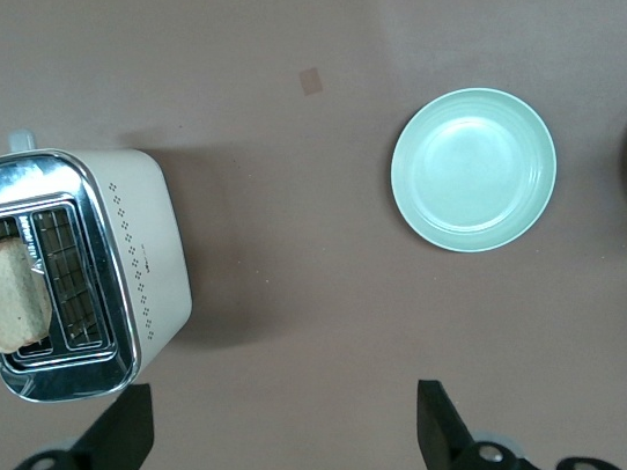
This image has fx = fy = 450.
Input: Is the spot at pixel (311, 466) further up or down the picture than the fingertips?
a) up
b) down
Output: b) down
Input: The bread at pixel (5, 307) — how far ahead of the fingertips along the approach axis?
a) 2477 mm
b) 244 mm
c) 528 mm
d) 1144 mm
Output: b) 244 mm
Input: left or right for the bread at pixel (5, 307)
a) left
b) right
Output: a) left
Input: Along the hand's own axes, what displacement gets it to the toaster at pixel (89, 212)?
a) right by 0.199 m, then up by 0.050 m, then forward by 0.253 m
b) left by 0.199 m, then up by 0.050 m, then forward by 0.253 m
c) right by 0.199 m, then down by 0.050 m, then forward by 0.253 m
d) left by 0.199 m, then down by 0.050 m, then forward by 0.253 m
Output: b) left by 0.199 m, then up by 0.050 m, then forward by 0.253 m
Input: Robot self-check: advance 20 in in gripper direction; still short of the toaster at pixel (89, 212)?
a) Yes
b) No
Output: b) No
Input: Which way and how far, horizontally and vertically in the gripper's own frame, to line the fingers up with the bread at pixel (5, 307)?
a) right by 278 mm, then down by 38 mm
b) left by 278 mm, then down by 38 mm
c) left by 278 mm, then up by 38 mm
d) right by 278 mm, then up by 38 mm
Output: b) left by 278 mm, then down by 38 mm
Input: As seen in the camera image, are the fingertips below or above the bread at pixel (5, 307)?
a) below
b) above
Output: a) below
